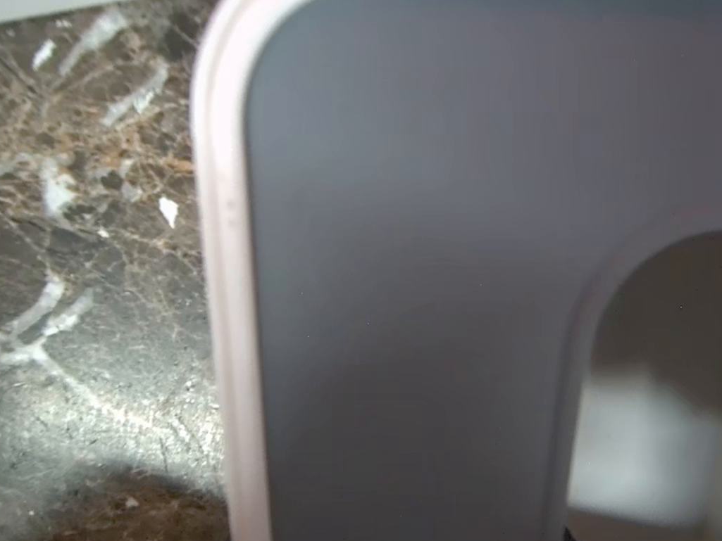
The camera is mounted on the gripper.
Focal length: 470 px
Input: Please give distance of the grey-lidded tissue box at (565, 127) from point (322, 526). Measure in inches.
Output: Somewhere around 2.2 inches.
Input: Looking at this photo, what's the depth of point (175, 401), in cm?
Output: It's 16.5 centimeters away.
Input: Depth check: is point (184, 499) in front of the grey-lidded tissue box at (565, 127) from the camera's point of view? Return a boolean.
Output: false
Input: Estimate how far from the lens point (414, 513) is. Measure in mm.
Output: Looks like 64 millimeters.
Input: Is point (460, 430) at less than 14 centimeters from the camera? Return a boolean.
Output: true
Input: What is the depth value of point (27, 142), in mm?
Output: 141 millimeters or so.
